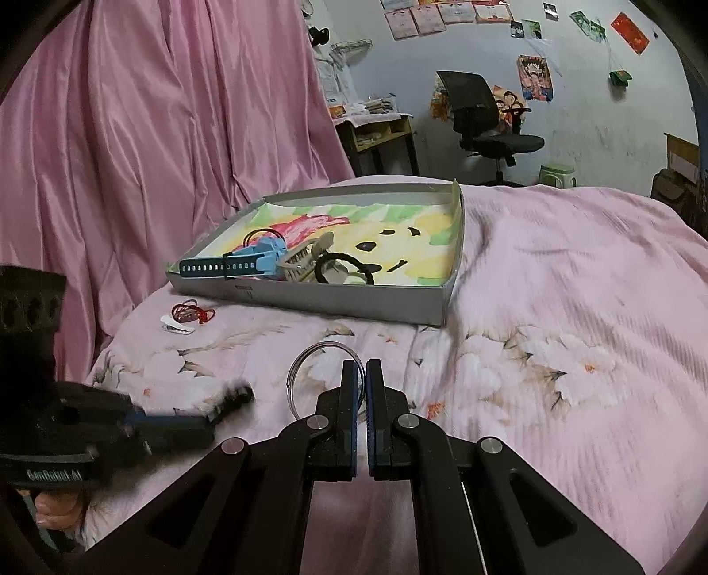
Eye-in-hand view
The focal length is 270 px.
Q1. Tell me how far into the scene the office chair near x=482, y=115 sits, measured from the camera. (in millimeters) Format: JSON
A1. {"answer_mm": 1263}

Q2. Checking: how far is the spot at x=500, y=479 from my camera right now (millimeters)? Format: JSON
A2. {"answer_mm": 50}

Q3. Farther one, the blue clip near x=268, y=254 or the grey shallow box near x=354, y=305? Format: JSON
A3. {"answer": "blue clip"}

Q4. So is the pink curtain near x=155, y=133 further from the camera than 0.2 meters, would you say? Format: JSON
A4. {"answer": true}

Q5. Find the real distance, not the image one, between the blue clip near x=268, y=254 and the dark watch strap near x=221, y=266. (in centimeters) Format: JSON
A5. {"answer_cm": 4.6}

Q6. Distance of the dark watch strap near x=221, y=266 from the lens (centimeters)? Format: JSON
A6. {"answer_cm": 22.1}

